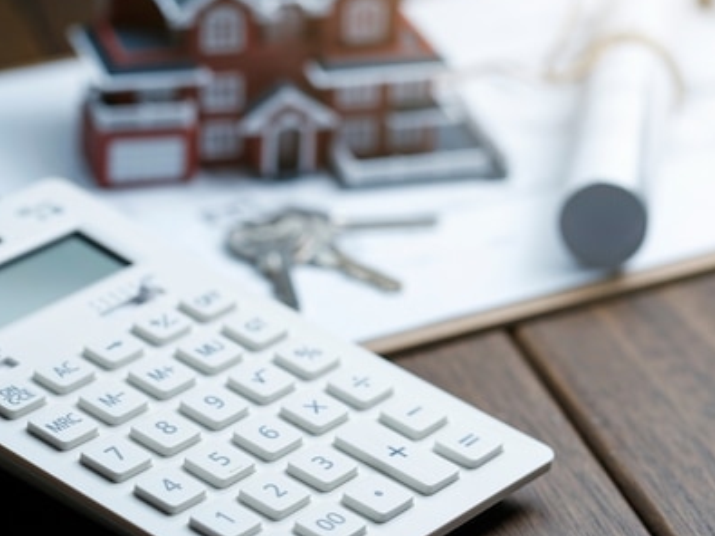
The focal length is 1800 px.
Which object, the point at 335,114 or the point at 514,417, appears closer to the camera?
the point at 514,417

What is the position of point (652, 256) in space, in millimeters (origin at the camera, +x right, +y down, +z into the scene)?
(123, -5, 756)

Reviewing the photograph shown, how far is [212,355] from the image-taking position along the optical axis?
0.61 m

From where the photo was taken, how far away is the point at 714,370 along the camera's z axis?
26.6 inches

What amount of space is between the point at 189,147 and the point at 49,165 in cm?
7

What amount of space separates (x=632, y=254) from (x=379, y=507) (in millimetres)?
233

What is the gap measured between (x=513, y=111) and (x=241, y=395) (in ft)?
1.06

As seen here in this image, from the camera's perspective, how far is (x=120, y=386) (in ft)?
1.94

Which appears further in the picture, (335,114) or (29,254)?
(335,114)

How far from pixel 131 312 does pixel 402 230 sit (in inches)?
6.8

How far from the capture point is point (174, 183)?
805 mm

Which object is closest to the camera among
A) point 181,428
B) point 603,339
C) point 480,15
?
point 181,428

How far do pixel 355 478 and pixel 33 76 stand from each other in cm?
40

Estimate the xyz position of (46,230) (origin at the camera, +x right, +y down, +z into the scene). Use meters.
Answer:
(-0.12, -0.01, 0.67)

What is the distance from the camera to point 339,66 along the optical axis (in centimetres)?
81

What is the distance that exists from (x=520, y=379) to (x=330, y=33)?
0.22m

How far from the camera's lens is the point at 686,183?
2.68 feet

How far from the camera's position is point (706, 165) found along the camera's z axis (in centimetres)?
83

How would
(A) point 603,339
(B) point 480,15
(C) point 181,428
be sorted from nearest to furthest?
(C) point 181,428, (A) point 603,339, (B) point 480,15

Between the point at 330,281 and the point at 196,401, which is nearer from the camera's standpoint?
the point at 196,401

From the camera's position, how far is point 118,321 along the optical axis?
62 centimetres

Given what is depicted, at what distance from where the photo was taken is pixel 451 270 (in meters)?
0.74

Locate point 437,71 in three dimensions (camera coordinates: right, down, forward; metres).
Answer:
(0.04, -0.09, 0.81)
